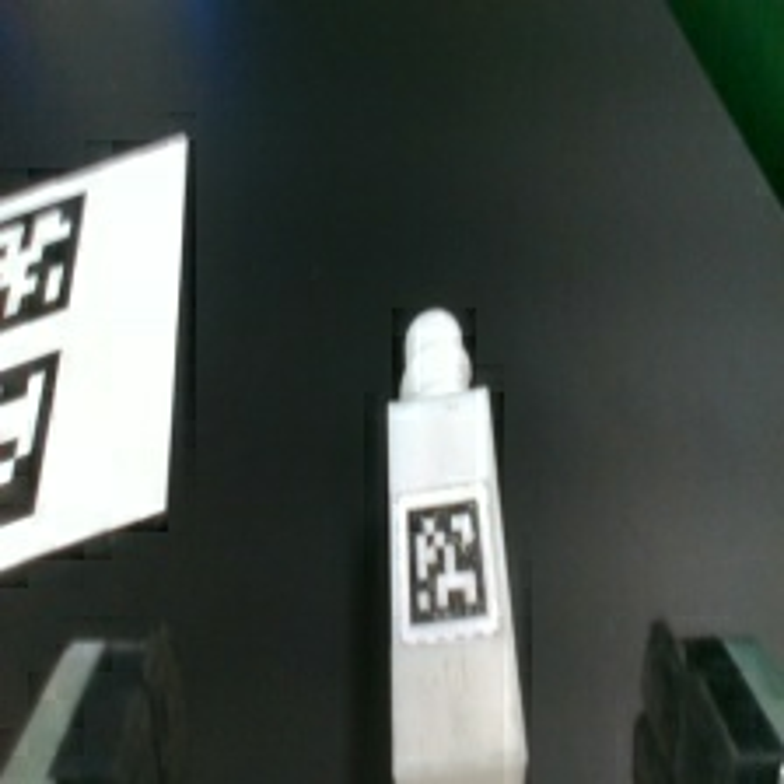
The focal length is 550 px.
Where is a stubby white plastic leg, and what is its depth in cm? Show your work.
Pixel: (456, 684)
Edges: (394, 548), (502, 547)
Size in pixels = √((502 - 394)² + (548 - 547)²) = 108 px
Physical size ≈ 2.8 cm
Distance = focal length · physical size / size in pixels = 550 · 2.8 / 108 = 14.3 cm
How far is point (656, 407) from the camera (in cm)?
19.2
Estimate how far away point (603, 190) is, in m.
0.236
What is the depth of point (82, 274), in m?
0.255
